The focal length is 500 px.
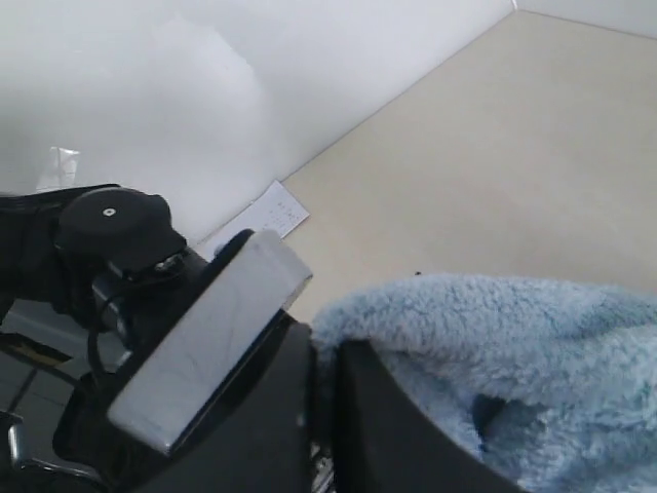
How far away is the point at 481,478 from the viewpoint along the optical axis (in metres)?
0.061

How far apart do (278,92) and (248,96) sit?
4.5cm

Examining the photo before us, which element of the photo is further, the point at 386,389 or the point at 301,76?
the point at 301,76

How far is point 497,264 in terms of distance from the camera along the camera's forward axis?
1.732ft

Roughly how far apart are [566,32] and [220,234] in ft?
2.013

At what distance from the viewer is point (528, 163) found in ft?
1.978

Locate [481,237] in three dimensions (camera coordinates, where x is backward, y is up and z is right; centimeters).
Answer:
(-56.2, -1.6, 17.3)

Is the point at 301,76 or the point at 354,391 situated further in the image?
the point at 301,76

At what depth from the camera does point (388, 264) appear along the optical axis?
60.8 centimetres

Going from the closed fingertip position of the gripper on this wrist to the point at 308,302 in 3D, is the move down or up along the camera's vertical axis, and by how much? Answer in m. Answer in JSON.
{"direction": "down", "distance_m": 0.068}

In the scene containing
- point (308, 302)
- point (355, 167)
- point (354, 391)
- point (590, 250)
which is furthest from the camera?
point (355, 167)

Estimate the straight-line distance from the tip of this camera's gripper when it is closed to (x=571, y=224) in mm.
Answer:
467

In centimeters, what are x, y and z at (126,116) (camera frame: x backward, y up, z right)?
(-67.4, 14.1, -26.4)

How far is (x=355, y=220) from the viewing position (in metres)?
0.698

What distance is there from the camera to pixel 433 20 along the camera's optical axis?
0.785 m

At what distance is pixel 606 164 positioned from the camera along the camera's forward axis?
54.3 cm

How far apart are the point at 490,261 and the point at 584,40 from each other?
1.278 ft

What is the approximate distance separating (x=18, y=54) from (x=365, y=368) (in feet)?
2.154

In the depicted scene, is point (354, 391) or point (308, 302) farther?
point (308, 302)

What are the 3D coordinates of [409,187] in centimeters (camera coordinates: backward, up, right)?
(-68.7, 4.9, 11.2)

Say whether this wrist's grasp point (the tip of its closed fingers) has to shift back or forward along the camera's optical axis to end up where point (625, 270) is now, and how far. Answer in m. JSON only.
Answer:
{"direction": "forward", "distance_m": 0.333}

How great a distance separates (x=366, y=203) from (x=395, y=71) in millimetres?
237

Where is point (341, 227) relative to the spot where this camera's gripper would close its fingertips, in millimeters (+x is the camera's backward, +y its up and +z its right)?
(-584, 26, 21)

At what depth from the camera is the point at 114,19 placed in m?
0.612

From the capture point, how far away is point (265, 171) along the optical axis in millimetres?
798

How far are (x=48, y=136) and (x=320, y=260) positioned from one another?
381 mm

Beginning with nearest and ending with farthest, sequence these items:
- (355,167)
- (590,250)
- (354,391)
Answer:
1. (354,391)
2. (590,250)
3. (355,167)
